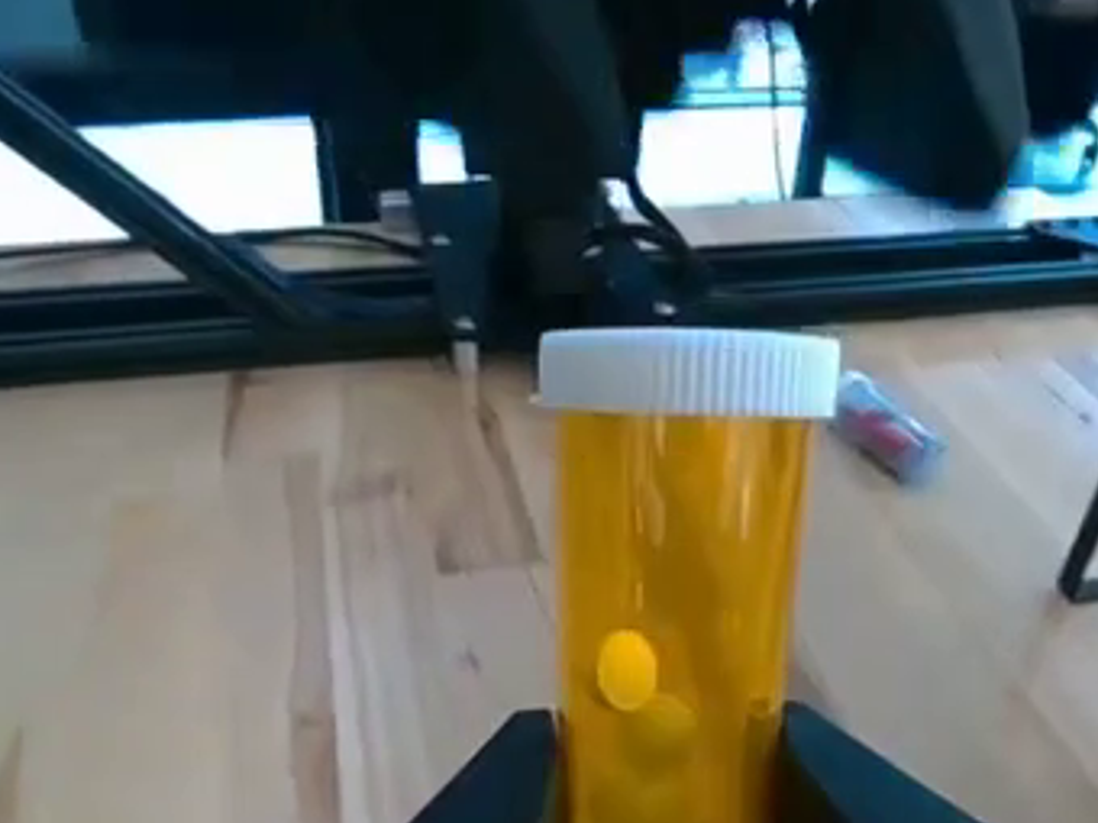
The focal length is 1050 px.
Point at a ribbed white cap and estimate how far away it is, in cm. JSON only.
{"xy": [618, 372], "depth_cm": 8.9}
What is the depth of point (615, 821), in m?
0.094
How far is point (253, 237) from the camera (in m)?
0.667
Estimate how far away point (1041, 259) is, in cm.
65.8
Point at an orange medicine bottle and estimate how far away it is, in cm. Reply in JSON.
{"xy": [689, 408], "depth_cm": 8.8}
